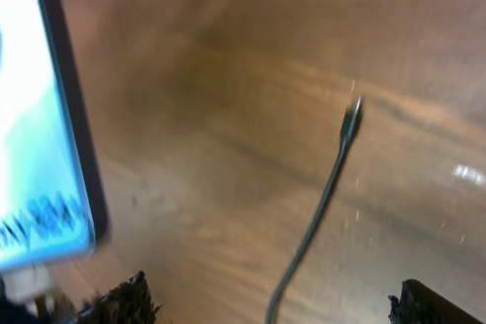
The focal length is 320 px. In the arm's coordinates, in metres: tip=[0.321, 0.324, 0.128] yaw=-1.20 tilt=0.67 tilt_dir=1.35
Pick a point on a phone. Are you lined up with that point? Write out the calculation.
Phone: at (37, 202)
Where the gripper would land if it went straight down: (396, 219)
Offset right in the picture: about -0.080 m
Offset up in the picture: about 0.024 m
Picture right, in the arm's axes = (cos(yaw), sin(yaw)) = (cos(-1.20), sin(-1.20)) = (0.362, -0.932)
Picture up, in the arm's axes = (-sin(yaw), cos(yaw)) = (0.932, 0.362)
Move = offset right * picture right + offset up * picture up = -0.080 * (0.362, -0.932) + 0.024 * (0.932, 0.362) = (-0.007, 0.083) m
New position = tip + move = (0.321, 0.324) + (-0.007, 0.083) = (0.314, 0.407) m
Length of the move = sqrt((-0.007)^2 + 0.083^2) = 0.083 m
Lined up (within 0.02 m)? 0.083 >= 0.02, so no
